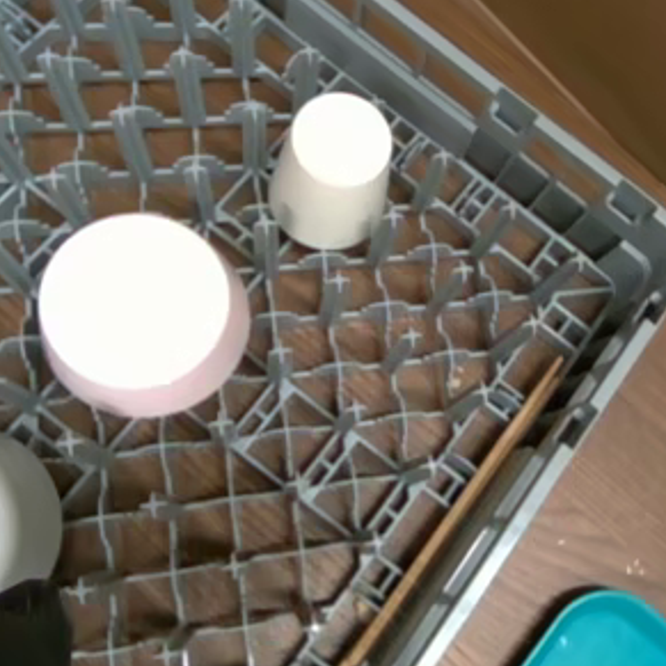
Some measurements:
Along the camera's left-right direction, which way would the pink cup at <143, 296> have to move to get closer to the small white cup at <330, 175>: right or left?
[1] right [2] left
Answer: [1] right
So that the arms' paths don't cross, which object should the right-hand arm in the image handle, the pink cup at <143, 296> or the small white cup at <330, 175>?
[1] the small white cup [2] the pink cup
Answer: [1] the small white cup
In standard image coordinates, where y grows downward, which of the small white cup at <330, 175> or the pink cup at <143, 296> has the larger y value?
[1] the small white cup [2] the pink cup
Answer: [2] the pink cup
